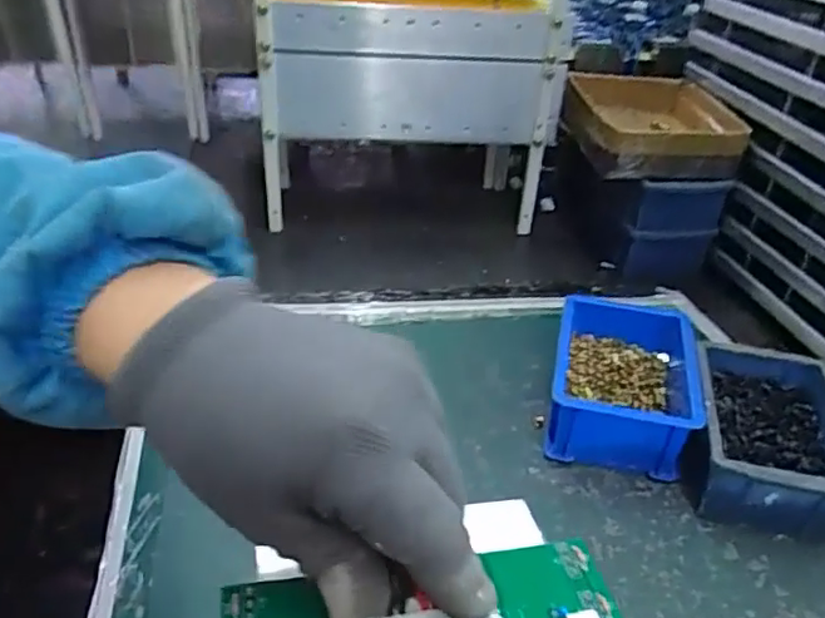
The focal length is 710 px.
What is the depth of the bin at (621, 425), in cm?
52.7
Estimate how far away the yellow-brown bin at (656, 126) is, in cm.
72.5
